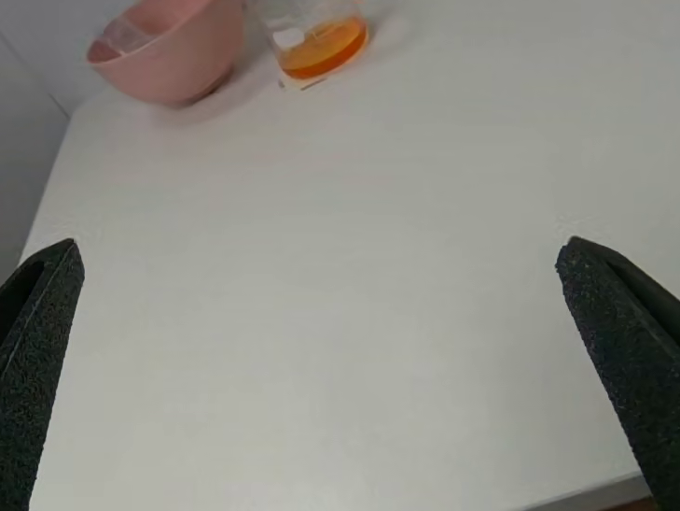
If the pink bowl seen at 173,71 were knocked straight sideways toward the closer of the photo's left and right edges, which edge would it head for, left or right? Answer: Left.
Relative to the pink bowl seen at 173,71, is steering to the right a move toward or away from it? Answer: Away from.
